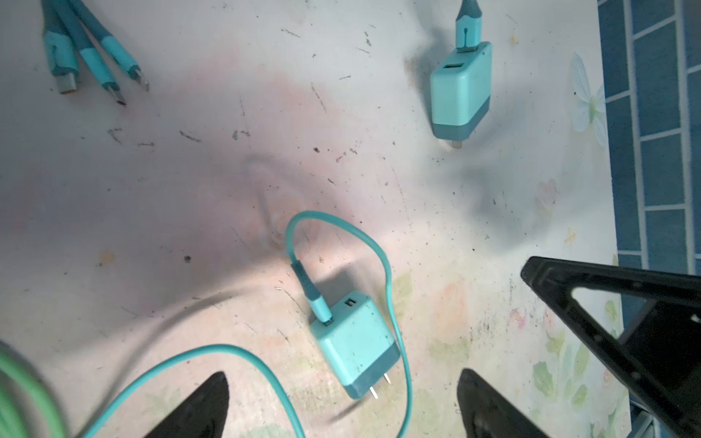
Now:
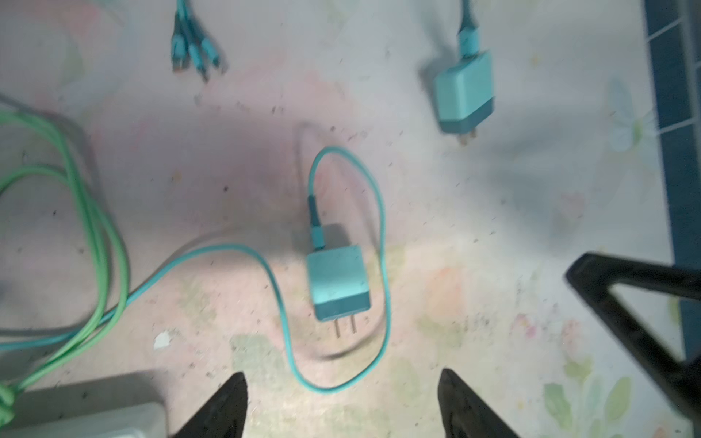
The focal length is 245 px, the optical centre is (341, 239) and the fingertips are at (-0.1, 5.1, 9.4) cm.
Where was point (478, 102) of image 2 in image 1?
[479, 103]
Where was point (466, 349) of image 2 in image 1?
[473, 358]
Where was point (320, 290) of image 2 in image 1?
[347, 368]
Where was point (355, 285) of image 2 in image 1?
[380, 342]
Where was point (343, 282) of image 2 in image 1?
[367, 346]
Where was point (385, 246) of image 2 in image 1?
[390, 285]
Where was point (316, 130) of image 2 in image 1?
[296, 155]
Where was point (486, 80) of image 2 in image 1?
[487, 77]
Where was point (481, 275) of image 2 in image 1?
[480, 283]
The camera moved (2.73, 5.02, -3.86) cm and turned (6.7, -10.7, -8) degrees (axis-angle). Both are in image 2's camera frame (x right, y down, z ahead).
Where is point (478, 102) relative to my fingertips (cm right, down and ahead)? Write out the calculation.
In image 1: (479, 103)
Lens distortion: small
With the camera's turn undone = (479, 103) rotated by (-6.7, 10.7, 8) degrees = (555, 147)
Parallax in x = 555 - 478 = 77 px
Pixels from centre = 555 - 341 = 214 px
Depth = (focal length × move right - pixels from centre × move ahead) / parallax = (245 × 2.73 - 214 × (-3.86)) / 77 = (668.85 - (-826.04)) / 77 = 1494.89 / 77 = 19.4 cm
Right of the camera ≈ 10.9 cm
Down from the camera ≈ -10.1 cm
Offset = (right, down, depth) - fingertips = (10.9, -10.1, 19.4) - (-0.1, 5.1, 9.4) = (11.0, -15.2, 10.0) cm
Between the fingers? no
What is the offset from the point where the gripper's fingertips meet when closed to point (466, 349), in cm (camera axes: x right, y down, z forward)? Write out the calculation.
In image 1: (473, 358)
Lens distortion: small
With the camera's turn undone = (473, 358) rotated by (-6.7, 10.7, 8) degrees = (528, 440)
Parallax in y = 440 - 349 = 91 px
Pixels from centre = 440 - 239 = 201 px
Depth = (focal length × move down - pixels from centre × move ahead) / parallax = (245 × 5.02 - 201 × (-3.86)) / 91 = (1229.9 - (-775.86)) / 91 = 2005.76 / 91 = 22.0 cm
Right of the camera ≈ 11.2 cm
Down from the camera ≈ 9.2 cm
Offset = (right, down, depth) - fingertips = (11.2, 9.2, 22.0) - (-0.1, 5.1, 9.4) = (11.3, 4.1, 12.6) cm
Between the fingers? no
